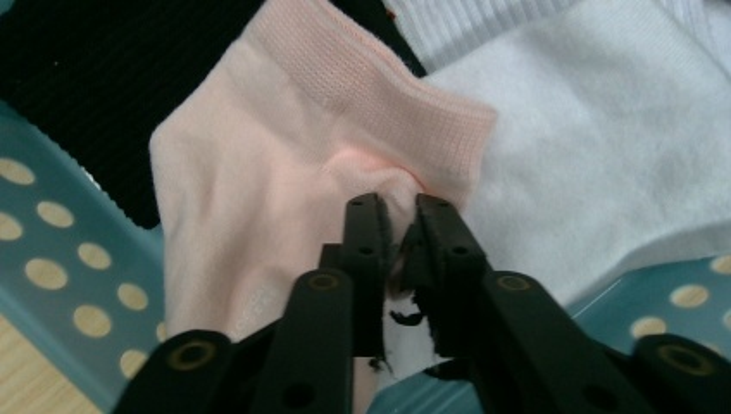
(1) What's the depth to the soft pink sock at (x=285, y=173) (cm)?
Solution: 9
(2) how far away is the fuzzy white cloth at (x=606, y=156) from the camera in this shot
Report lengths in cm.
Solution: 10
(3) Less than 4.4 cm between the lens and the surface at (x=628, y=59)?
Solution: no
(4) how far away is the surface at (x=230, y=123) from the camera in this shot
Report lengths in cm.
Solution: 9
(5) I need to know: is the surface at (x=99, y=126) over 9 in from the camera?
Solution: no
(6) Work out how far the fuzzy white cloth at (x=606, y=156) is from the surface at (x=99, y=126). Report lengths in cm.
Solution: 14
